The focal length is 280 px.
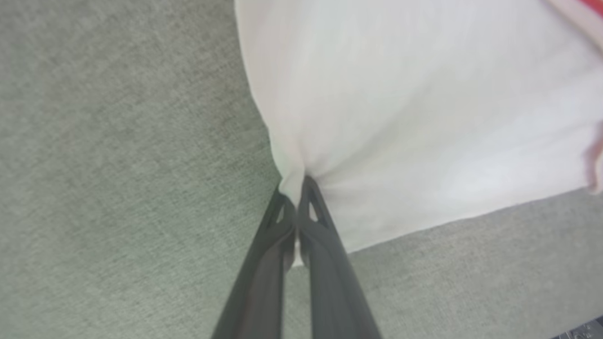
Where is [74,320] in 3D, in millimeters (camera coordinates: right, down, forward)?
(-108, 72, 129)

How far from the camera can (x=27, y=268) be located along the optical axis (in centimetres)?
11.9

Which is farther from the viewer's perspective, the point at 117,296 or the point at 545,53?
the point at 117,296

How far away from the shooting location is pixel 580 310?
138 millimetres

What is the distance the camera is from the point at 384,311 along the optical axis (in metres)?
0.13

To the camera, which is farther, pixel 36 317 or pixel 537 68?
pixel 36 317

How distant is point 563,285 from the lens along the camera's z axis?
127mm

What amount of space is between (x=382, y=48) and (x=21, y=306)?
0.20m

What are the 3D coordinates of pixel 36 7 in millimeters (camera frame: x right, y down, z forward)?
(-83, -51, 83)

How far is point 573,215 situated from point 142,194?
174mm

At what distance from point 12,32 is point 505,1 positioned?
156 mm

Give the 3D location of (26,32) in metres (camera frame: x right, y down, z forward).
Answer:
(-0.089, -0.044, 0.085)

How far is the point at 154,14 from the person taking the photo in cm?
8.2

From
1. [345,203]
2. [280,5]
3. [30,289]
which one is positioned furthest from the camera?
[30,289]

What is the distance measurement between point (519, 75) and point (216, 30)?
9.7 centimetres

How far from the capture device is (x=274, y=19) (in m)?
0.08

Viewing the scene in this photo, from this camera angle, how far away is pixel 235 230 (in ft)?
0.36

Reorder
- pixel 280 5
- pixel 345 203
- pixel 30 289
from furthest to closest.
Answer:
pixel 30 289 > pixel 345 203 > pixel 280 5

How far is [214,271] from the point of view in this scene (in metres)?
0.12

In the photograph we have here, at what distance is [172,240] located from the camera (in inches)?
4.36

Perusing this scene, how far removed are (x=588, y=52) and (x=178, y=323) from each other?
192mm

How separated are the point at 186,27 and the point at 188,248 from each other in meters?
0.08

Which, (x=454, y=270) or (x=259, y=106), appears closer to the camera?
(x=259, y=106)
